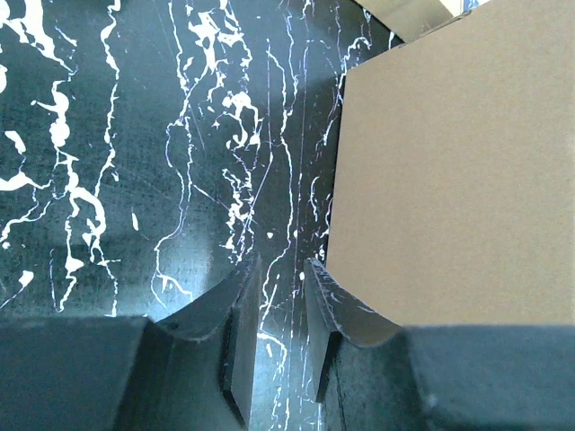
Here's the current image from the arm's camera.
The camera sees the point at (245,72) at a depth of 26cm.
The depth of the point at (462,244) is 21cm.
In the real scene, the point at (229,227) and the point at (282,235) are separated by 5cm, point to point.
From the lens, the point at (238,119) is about 26cm away.
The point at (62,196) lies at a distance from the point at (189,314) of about 14cm.
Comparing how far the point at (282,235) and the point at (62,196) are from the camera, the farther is the point at (282,235).
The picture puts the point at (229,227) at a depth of 25cm.
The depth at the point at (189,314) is 8cm.
